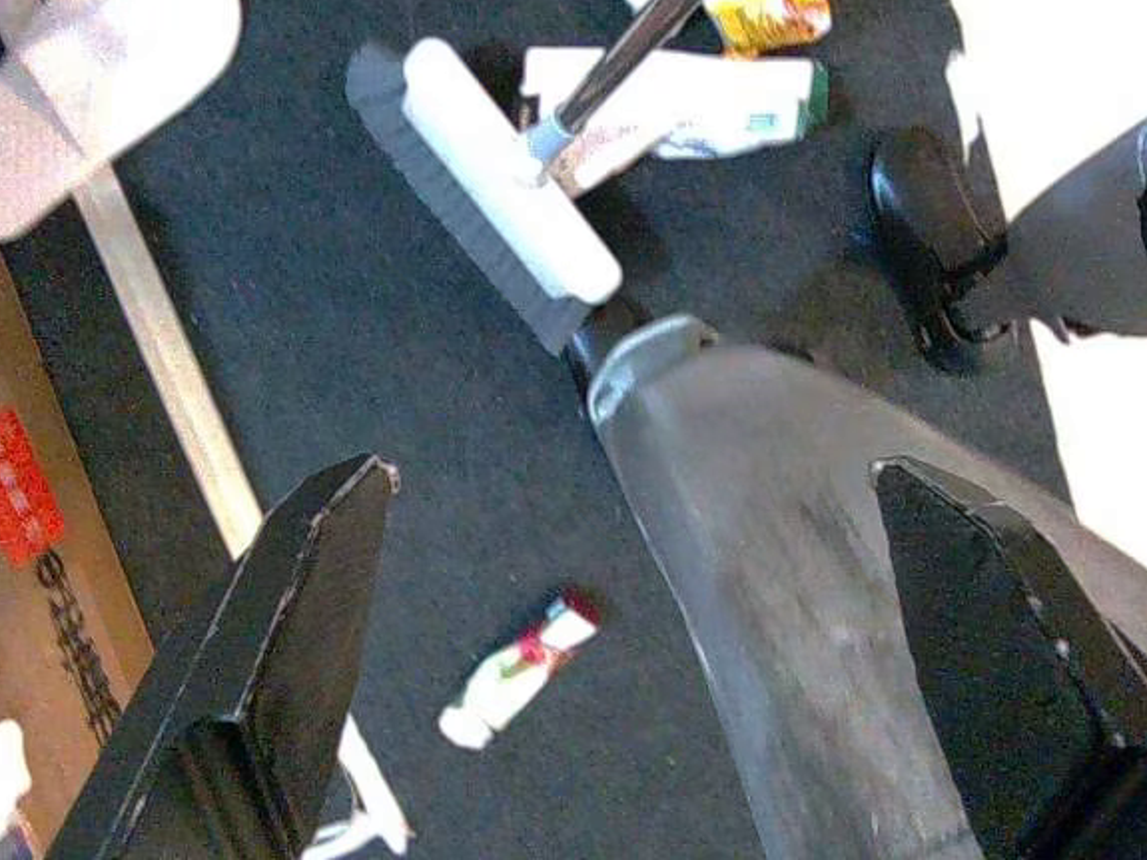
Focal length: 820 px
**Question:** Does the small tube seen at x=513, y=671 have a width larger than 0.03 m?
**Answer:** yes

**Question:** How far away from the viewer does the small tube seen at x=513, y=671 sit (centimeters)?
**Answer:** 63.7

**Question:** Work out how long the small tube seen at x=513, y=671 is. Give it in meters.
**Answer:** 0.161

